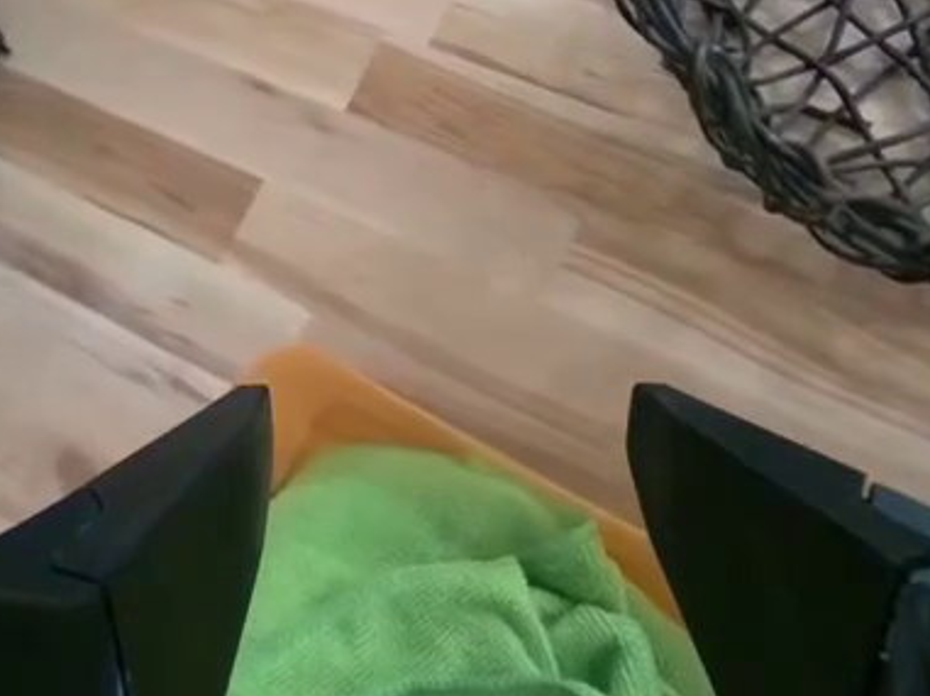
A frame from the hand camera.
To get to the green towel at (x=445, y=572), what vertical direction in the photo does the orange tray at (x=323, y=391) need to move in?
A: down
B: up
A: down
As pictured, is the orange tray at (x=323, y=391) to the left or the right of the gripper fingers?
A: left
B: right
A: left
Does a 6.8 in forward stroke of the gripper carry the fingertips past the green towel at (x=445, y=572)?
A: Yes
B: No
A: Yes
